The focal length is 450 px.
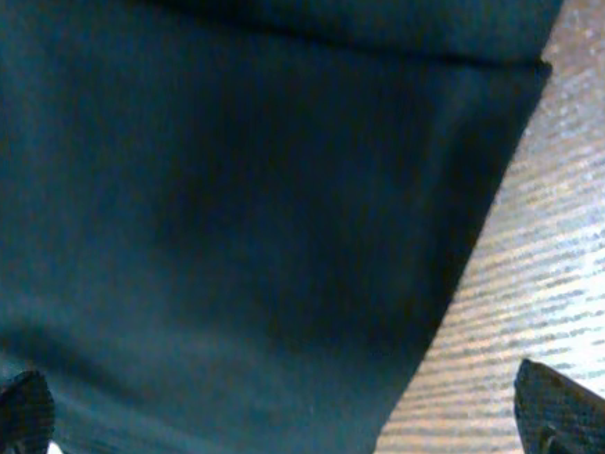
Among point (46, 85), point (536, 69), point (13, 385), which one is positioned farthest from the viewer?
point (46, 85)

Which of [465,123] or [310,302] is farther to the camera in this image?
[310,302]

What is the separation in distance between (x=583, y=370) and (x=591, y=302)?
2.0cm

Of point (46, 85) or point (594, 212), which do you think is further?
point (46, 85)

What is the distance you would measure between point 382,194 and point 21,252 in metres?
0.131

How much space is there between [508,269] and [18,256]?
0.162 m

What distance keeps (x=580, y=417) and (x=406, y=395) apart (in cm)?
7.2

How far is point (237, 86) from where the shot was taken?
0.121 metres

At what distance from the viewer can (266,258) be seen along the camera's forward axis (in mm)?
133

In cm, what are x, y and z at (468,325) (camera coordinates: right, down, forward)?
(4.6, 2.7, 12.8)

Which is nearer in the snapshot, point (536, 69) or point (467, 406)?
point (536, 69)

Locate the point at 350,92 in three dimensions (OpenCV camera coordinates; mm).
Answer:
(12, -34, 115)

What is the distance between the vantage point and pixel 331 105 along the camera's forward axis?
0.117 m

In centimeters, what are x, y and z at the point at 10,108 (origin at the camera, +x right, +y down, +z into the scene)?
(-9.7, -3.9, 14.1)

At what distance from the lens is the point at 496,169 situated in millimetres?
114

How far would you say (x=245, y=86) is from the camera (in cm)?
12.1

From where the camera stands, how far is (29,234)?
0.504 ft

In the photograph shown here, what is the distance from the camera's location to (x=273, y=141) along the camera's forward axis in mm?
123

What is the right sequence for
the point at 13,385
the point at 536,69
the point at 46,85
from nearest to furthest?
1. the point at 13,385
2. the point at 536,69
3. the point at 46,85

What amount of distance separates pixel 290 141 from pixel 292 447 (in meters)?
0.103

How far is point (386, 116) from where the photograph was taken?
0.114 m

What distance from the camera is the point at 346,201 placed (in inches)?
4.81
